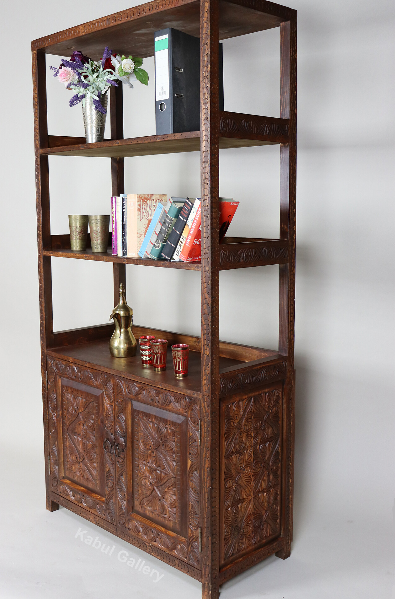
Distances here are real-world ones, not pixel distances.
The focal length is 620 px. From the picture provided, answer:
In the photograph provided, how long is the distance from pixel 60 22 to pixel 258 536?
316 centimetres

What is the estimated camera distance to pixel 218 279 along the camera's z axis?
2.18 m

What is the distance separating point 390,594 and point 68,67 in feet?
8.34

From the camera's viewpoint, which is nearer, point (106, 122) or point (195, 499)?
point (195, 499)

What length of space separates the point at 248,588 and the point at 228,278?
149cm

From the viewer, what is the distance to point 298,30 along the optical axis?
2.82 meters

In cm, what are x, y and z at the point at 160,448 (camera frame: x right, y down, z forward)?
(-15, 60, 247)

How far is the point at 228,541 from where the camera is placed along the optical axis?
239cm

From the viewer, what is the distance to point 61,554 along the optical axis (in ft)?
8.89

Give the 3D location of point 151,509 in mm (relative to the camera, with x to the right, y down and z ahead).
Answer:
(-189, 867, 2548)

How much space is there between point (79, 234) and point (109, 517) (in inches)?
51.4

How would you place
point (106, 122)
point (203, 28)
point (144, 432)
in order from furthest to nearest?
point (106, 122)
point (144, 432)
point (203, 28)

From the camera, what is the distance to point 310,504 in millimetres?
3085

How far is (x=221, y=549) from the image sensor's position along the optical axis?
2.36 m

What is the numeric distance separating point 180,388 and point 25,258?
2.25m

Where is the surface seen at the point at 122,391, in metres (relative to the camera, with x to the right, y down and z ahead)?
(-0.32, 0.39, 2.61)

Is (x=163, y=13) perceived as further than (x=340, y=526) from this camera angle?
No

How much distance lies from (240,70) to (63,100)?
1.33 meters

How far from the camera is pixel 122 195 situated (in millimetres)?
2646

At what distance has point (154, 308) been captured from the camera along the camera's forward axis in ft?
11.9

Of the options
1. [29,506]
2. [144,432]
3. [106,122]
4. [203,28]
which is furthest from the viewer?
[106,122]

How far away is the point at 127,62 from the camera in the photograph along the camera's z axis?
257cm
